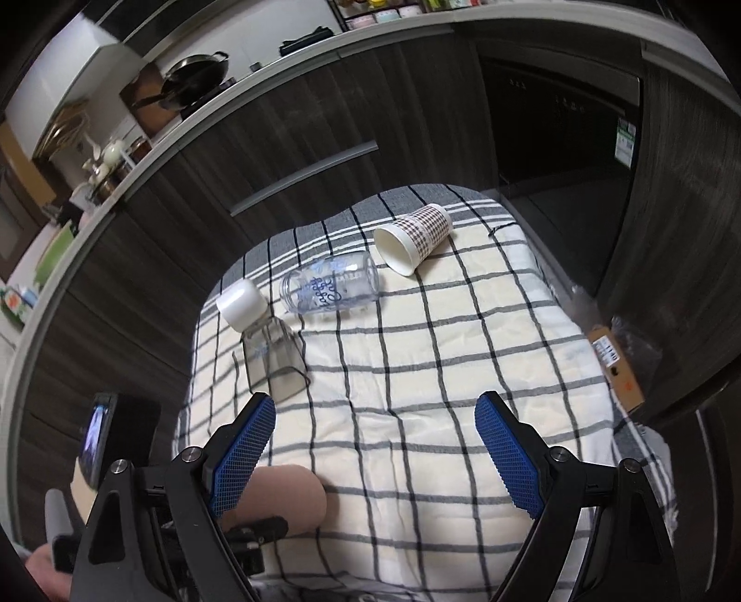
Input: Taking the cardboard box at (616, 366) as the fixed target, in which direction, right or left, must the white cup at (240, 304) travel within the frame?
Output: right
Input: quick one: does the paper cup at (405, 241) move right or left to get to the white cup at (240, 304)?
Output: left
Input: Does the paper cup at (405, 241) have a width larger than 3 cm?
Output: yes
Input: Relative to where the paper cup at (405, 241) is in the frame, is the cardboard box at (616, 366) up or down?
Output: down
